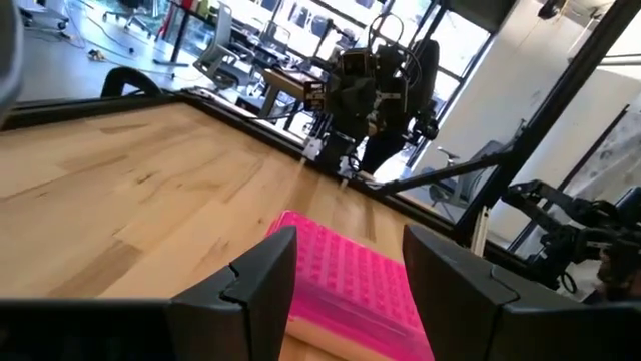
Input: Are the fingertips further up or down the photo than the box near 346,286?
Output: up
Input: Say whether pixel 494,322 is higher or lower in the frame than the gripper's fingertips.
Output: lower
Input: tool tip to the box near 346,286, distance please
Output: 0.202 meters
